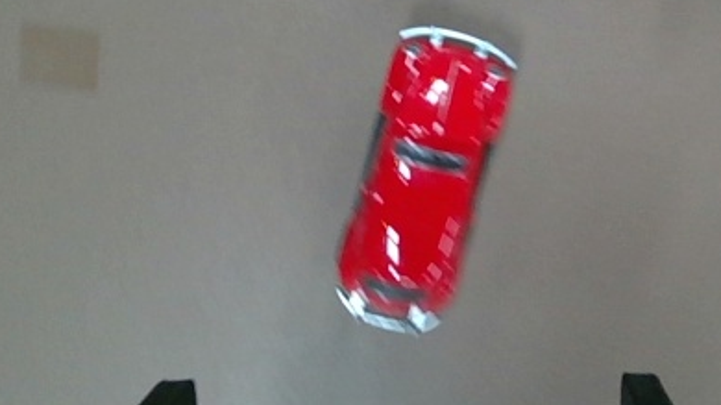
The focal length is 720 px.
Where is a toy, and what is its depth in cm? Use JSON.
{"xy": [426, 182], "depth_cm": 25.5}
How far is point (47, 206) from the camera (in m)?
0.28
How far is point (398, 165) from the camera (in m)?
0.26
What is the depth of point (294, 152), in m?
0.28
